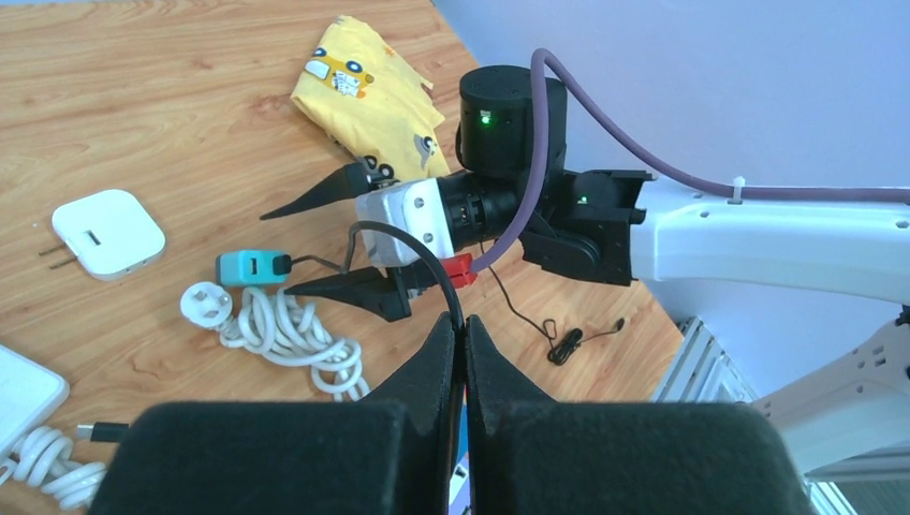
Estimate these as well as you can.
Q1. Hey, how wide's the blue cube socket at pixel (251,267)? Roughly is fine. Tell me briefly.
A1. About 3 cm across.

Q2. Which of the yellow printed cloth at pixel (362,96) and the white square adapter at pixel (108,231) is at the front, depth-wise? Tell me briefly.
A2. That's the white square adapter.

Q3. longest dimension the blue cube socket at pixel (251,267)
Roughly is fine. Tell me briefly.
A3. 6 cm or so.

